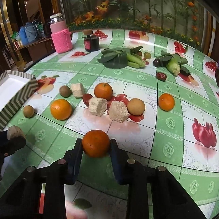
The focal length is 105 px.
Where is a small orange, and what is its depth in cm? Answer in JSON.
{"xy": [96, 143], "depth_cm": 10.5}
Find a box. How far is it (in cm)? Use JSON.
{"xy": [7, 115], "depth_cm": 16.8}
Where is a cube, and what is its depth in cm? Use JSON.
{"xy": [14, 132], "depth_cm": 10.9}
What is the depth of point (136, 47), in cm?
25.7
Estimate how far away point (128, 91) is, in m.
0.192
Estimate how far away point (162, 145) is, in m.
0.123
